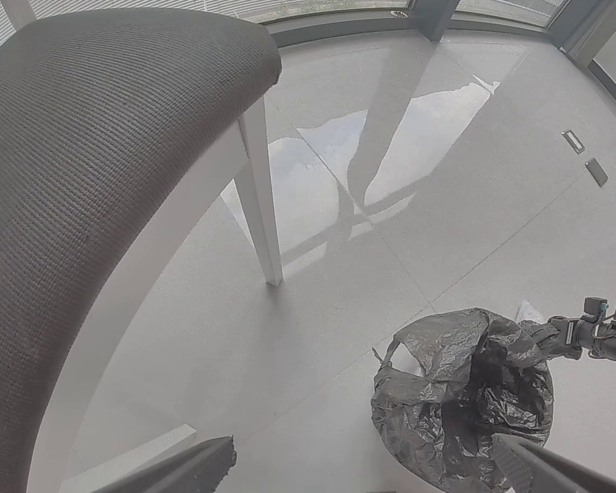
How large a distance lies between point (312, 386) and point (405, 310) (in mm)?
241

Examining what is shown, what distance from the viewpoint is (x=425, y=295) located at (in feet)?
1.80

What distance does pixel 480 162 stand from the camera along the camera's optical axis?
0.72 m

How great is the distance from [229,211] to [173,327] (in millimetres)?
258

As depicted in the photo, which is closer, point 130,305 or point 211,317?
point 130,305

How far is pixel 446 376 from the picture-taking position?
9.75 inches

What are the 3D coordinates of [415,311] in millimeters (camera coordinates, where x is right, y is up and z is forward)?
(220, -130, 534)

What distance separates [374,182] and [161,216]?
57.7cm

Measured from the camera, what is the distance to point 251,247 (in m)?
0.57

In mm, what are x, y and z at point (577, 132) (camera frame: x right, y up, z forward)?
(1199, 618, 914)

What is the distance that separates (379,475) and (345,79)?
1.02 meters

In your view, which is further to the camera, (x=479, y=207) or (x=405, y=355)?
(x=479, y=207)

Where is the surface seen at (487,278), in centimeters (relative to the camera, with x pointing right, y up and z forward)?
(42.3, -6.3, 57.3)

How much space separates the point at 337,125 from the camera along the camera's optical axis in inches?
28.33

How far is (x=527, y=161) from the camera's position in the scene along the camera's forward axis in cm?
75.8

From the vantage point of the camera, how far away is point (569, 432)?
0.41 m

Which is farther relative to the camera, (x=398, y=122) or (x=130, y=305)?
(x=398, y=122)

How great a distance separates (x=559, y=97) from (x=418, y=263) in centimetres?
137.9

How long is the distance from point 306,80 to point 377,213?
47.5cm

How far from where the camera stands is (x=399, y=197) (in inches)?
25.27

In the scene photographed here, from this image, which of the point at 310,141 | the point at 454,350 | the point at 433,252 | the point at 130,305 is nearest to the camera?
the point at 130,305

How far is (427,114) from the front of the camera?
0.78 meters

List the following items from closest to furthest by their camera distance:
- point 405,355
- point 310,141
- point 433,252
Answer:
point 405,355
point 433,252
point 310,141
